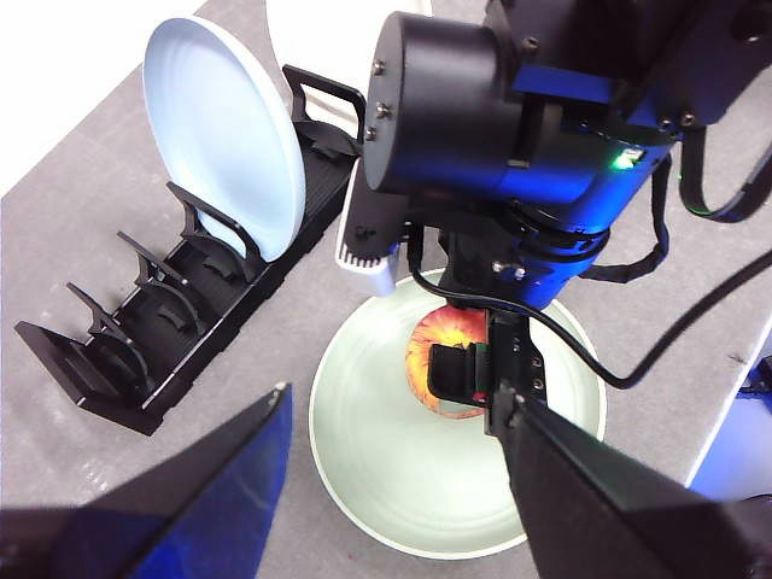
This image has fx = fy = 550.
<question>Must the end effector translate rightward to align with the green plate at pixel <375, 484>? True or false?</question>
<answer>false</answer>
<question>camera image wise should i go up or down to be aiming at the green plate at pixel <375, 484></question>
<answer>Down, in the image.</answer>
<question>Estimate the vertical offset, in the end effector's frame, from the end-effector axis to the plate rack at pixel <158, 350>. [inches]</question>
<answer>The gripper should go 5.7in down.</answer>
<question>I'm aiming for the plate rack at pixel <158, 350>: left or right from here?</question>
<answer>Left for the plate rack at pixel <158, 350>.</answer>
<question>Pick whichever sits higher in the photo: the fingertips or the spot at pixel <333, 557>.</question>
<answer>The fingertips are higher in the photo.</answer>
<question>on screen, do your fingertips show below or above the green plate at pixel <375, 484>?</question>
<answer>The fingertips appear above the green plate at pixel <375, 484> in the shot.</answer>
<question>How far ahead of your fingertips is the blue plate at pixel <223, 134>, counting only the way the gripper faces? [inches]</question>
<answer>Something like 14.6in.</answer>
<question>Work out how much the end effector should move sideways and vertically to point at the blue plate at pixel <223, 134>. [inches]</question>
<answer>Approximately 5.8in left and 1.3in up.</answer>
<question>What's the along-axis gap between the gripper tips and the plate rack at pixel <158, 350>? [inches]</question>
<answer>12.5in ahead.</answer>
